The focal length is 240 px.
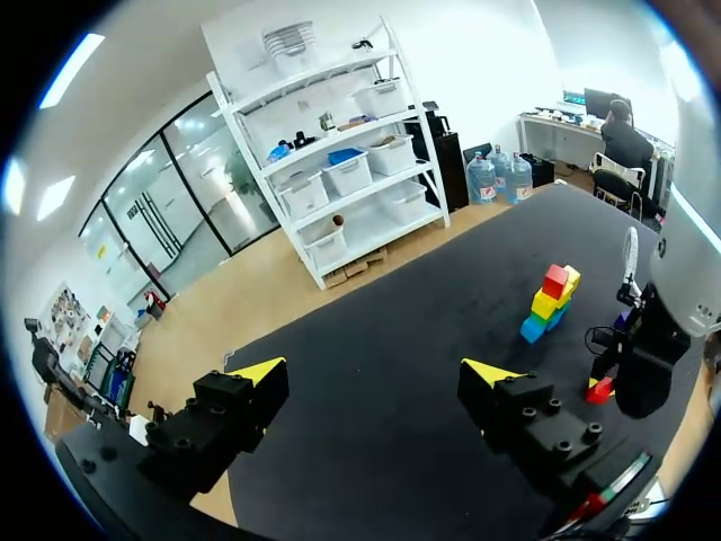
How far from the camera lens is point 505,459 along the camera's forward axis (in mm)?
194

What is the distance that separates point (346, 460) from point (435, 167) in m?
1.671

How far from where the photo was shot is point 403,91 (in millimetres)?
1113

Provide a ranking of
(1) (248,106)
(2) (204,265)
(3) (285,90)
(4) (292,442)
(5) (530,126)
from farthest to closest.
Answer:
1. (2) (204,265)
2. (5) (530,126)
3. (3) (285,90)
4. (1) (248,106)
5. (4) (292,442)

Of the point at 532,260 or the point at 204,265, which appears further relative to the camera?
the point at 204,265

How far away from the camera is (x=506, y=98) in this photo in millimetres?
1636

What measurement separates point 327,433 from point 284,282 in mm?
1771

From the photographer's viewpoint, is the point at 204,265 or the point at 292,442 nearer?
the point at 292,442

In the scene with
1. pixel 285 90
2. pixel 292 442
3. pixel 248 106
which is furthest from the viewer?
pixel 285 90

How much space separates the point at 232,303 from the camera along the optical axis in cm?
194.2

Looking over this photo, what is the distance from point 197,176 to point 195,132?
55.9cm

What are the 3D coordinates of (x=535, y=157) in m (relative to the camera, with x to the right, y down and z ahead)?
(1.585, -1.145, 1.675)

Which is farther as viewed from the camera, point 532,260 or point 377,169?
point 377,169

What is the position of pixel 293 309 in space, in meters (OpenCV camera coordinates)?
(-0.561, 0.242, 1.631)

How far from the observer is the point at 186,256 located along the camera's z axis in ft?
8.133

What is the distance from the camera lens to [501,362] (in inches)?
11.73

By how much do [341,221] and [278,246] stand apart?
1330 millimetres

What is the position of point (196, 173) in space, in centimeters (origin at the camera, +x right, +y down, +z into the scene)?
(-209.0, -122.6, 206.5)

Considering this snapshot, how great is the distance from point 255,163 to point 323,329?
1.142 metres

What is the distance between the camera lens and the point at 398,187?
67.71 inches

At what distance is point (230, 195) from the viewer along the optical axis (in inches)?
94.48

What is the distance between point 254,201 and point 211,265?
3.522 ft

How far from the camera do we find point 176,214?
216.6 cm
